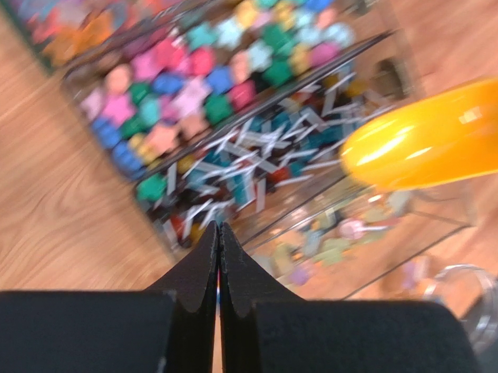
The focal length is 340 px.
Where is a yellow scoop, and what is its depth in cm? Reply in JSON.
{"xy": [472, 132], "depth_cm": 20.7}
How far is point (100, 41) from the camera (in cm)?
24.1
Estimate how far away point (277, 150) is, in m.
0.29
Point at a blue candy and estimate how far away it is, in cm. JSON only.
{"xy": [219, 79], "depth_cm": 27.0}
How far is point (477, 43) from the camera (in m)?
0.36
